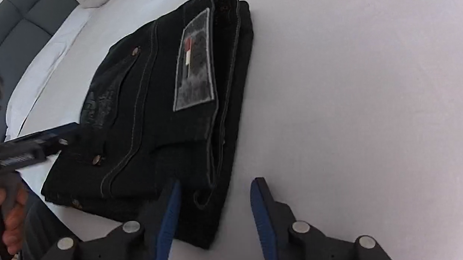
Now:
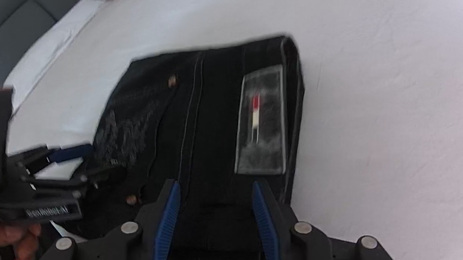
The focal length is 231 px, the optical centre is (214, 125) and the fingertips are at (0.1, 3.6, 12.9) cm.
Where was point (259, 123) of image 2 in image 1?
[190, 61]
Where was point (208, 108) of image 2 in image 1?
[159, 63]
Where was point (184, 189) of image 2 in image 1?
[137, 139]
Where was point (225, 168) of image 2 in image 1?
[167, 112]
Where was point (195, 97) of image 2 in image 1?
[150, 59]
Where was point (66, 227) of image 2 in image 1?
[47, 195]
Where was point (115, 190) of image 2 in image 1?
[85, 154]
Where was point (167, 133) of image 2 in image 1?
[126, 93]
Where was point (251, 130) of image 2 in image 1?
[185, 69]
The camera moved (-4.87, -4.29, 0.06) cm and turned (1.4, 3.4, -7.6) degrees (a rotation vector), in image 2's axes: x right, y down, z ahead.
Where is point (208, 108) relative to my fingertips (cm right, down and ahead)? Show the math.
Same point in image 1: (159, 63)
Lens distortion: small
Corrected for the turn = (159, 63) rotated by (-1.4, -3.4, 7.6) degrees = (153, 60)
Shift in x = 153 - 208 = -55 px
Pixels from centre = 153 - 214 = -61 px
Depth = (focal length * move right - pixels from centre * move ahead) / shift = (231 * (-4.87) - (-61) * 0.06) / (-55) = (-1124.97 - (-3.66)) / (-55) = -1121.31 / (-55) = 20.4 cm
Right of the camera = (x - centre x) * depth / focal length = (208 - 214) * 20.4 / 231 = -0.5 cm
Down from the camera = (y - centre y) * depth / focal length = (108 - 125) * 20.4 / 231 = -1.5 cm
Offset = (right, down, depth) - fingertips = (-0.5, -1.5, 20.4) - (0.1, 3.6, 12.9) = (-0.6, -5.1, 7.5) cm
Would closing now pinch that exact spot? no
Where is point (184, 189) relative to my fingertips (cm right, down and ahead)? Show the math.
Same point in image 1: (137, 139)
Lens distortion: small
Corrected for the turn = (137, 139) rotated by (-1.4, -3.4, 7.6) degrees = (120, 134)
Shift in x = 120 - 184 = -64 px
Pixels from centre = 120 - 214 = -94 px
Depth = (focal length * move right - pixels from centre * move ahead) / shift = (231 * (-4.87) - (-94) * 0.06) / (-64) = (-1124.97 - (-5.64)) / (-64) = -1119.33 / (-64) = 17.5 cm
Right of the camera ≈ -2.4 cm
Down from the camera ≈ 5.1 cm
Offset = (right, down, depth) - fingertips = (-2.4, 5.1, 17.5) - (0.1, 3.6, 12.9) = (-2.5, 1.5, 4.6) cm
Would closing now pinch that exact spot? no
